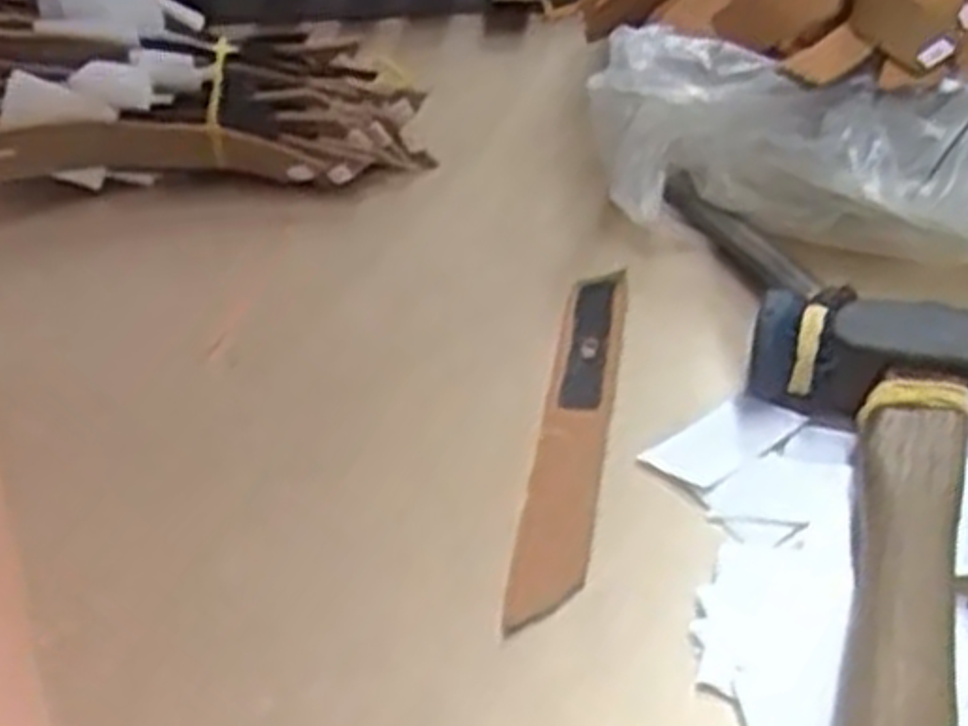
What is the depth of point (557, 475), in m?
0.343
